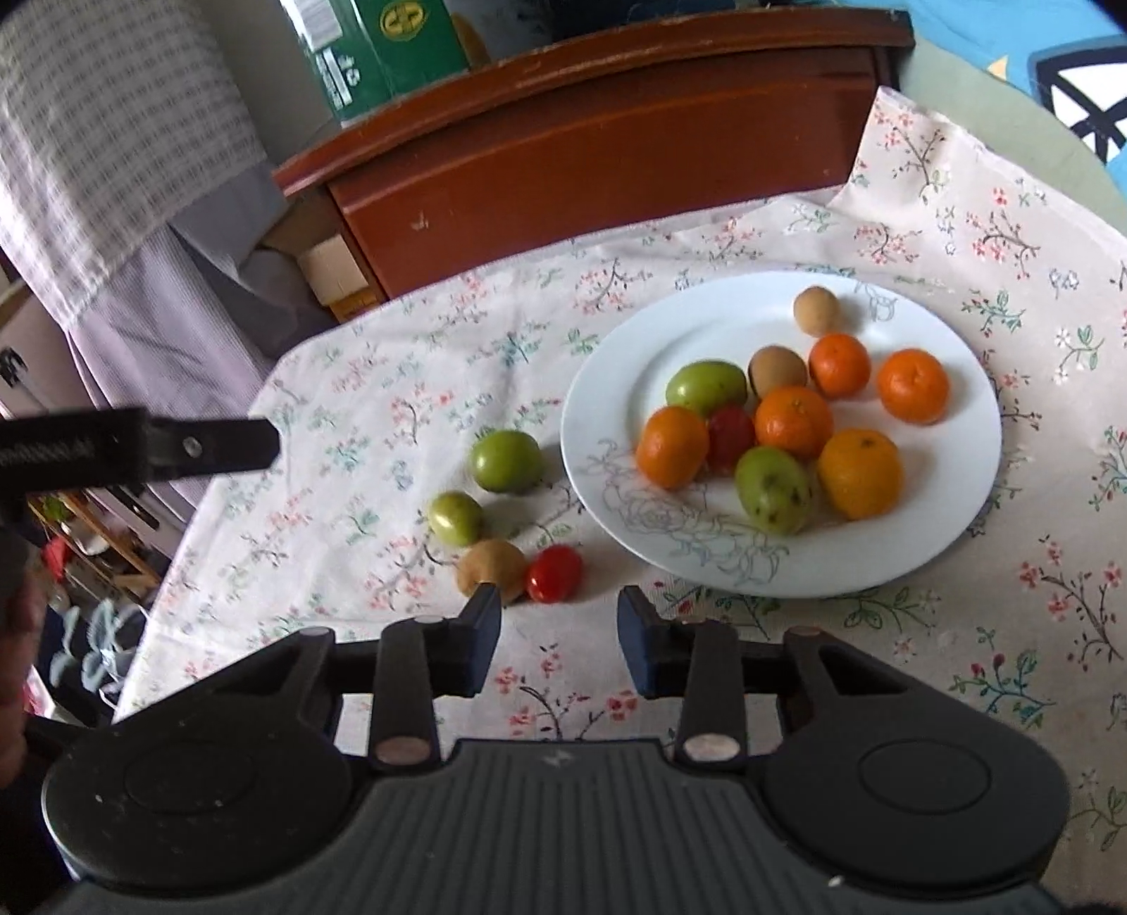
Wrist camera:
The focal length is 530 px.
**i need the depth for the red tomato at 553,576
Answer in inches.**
Roughly 7.5in.

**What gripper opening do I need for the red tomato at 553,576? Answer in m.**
Roughly 0.021m.

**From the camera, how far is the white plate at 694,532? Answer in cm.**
Roughly 18.9cm.

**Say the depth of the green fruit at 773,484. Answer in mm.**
Roughly 168mm.

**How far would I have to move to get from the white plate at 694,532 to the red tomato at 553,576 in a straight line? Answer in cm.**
Roughly 5.5cm.

